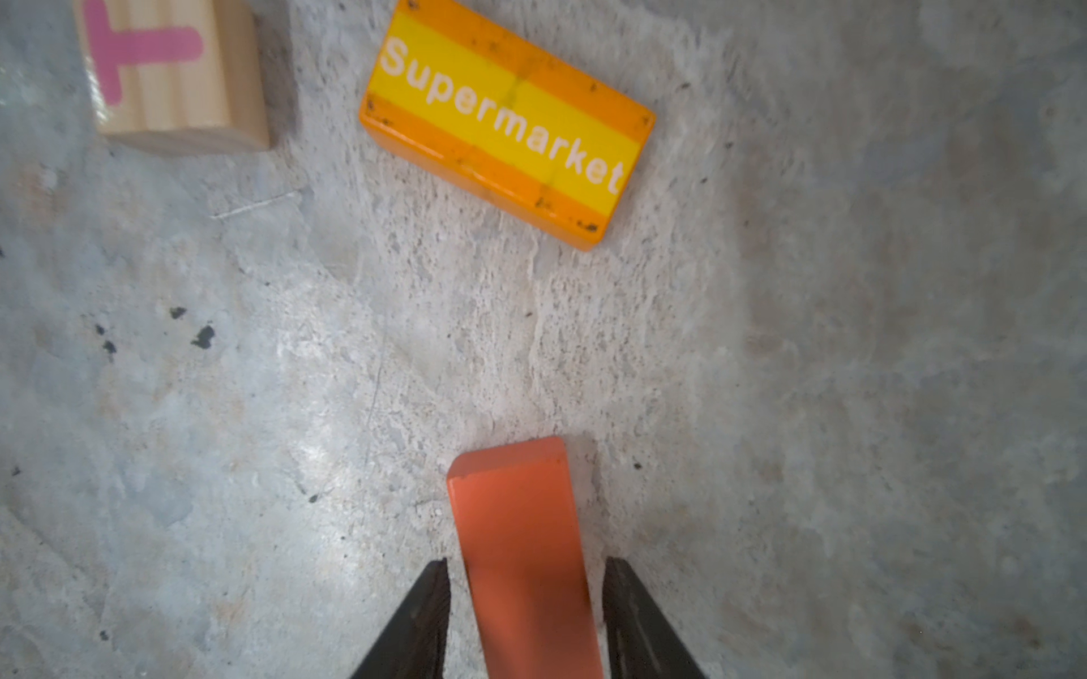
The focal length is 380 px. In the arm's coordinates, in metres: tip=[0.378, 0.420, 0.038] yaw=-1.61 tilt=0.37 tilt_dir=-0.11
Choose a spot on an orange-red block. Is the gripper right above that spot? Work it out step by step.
Orange-red block: at (518, 529)
Going straight down, the gripper lands at: (519, 585)
Gap right in the image ≈ -0.001 m
Gap up in the image ≈ 0.014 m
Image right, in the arm's axes = (cos(yaw), sin(yaw)) = (cos(-1.61), sin(-1.61)) = (-0.039, -0.999)
Image up, in the arm's axes = (-sin(yaw), cos(yaw)) = (0.999, -0.039)
Move = gap right × image right + gap up × image up = -0.001 × (-0.039, -0.999) + 0.014 × (0.999, -0.039) = (0.014, 0.000) m
New position = tip + move = (0.378, 0.420) + (0.014, 0.000) = (0.392, 0.420) m
Length of the move = √(0.014² + 0.000²) = 0.014 m
Lined up (within 0.02 m)? 0.014 < 0.02, so yes
